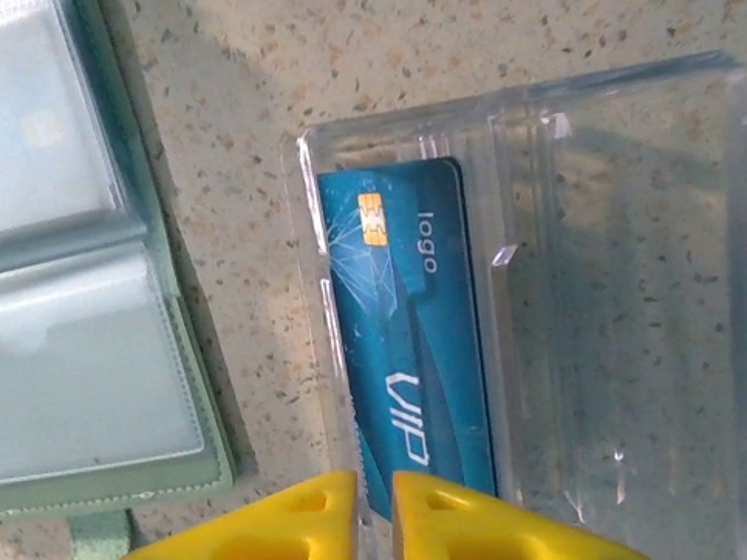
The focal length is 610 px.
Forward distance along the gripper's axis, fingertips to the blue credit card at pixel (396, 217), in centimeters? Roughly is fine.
4 centimeters
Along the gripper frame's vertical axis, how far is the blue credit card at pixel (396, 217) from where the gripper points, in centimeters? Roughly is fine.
up: 3 centimeters
